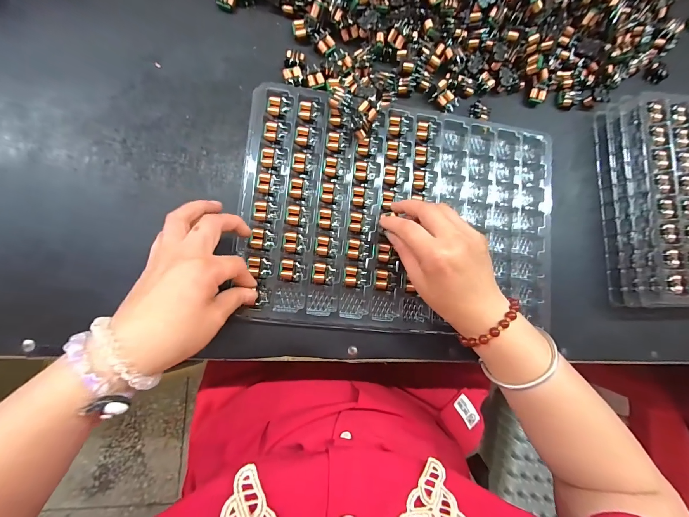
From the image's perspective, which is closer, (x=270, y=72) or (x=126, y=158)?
(x=126, y=158)

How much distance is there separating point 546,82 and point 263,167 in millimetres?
349

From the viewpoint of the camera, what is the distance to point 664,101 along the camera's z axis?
1.104 feet

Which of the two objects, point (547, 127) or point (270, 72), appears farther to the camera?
point (547, 127)

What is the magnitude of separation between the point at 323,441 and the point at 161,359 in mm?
179

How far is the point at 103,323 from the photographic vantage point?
0.19 metres

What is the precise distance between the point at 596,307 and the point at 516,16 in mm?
350

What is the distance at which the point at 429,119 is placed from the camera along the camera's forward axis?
32.3 centimetres

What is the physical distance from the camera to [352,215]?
0.30 m

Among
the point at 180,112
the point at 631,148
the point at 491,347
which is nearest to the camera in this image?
the point at 491,347

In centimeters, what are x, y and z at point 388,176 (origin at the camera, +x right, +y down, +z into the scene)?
(4.7, -8.7, 31.3)

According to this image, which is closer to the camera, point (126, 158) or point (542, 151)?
point (126, 158)

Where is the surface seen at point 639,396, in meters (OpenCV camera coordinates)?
(0.720, 0.337, 0.716)

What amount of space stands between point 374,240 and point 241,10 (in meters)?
0.29

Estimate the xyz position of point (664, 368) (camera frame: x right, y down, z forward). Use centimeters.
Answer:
(63.2, 21.7, 57.9)

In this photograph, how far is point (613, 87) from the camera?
373mm

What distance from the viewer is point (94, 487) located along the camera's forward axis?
0.87 metres

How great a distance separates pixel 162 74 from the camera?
30.3 cm

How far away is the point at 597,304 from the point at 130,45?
59.8cm

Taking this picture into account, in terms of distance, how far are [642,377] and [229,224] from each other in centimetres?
94.0

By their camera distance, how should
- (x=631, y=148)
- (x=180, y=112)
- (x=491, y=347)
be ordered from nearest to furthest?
1. (x=491, y=347)
2. (x=180, y=112)
3. (x=631, y=148)

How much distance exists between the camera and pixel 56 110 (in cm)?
28.5

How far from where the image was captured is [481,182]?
0.33 metres
